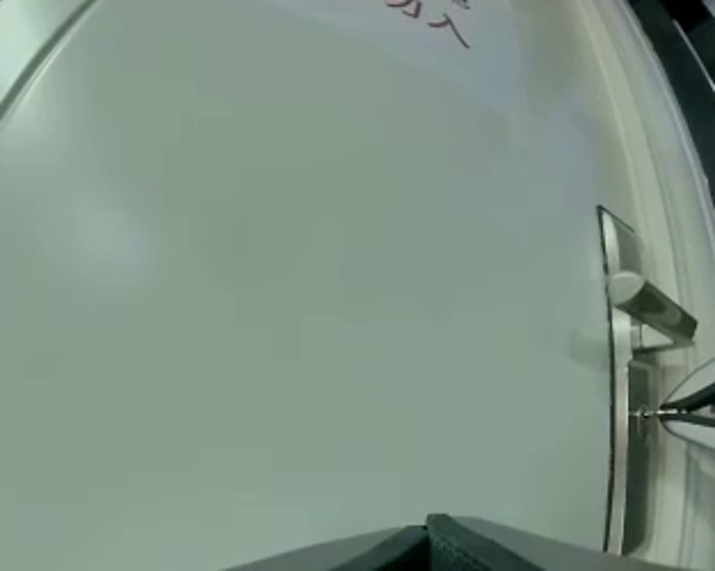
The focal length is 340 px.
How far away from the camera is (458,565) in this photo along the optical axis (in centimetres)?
7.0

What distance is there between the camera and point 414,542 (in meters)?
0.08

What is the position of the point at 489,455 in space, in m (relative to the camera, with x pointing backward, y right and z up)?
(-0.169, 0.074, -0.096)

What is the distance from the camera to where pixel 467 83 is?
0.26 meters

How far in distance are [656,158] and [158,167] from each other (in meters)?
0.49

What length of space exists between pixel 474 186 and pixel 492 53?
0.18 meters

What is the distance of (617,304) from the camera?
0.543 ft

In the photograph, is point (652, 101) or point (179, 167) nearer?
point (179, 167)

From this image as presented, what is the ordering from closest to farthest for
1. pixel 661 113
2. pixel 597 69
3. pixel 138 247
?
pixel 138 247 < pixel 661 113 < pixel 597 69

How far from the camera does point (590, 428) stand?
0.20 metres

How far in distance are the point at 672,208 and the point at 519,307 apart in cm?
28.7

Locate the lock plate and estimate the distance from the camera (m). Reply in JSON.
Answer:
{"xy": [620, 462], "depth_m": 0.198}

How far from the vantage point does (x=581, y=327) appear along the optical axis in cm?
22.9

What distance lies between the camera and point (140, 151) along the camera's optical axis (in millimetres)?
158

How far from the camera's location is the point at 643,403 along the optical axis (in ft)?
0.72

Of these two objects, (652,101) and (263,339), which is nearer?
(263,339)

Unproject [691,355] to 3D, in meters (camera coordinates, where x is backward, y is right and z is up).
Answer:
(-0.236, 0.323, -0.054)

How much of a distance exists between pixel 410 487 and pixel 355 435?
4.0 cm
